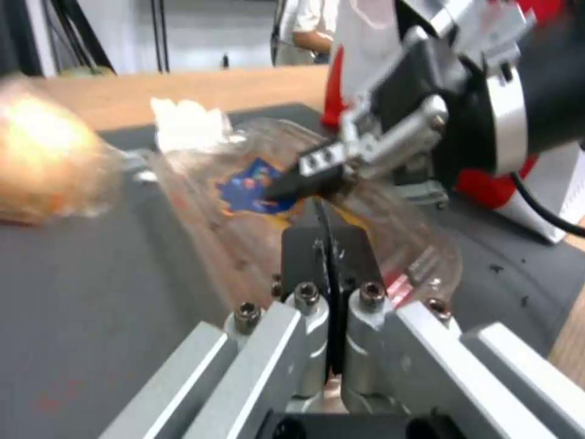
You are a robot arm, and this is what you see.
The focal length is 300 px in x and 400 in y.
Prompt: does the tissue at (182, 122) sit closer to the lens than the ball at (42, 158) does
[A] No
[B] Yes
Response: A

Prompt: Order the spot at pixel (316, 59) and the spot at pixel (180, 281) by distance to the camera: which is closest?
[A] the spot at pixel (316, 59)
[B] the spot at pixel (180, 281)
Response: B

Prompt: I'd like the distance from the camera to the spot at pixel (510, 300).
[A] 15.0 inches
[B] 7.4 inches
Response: B

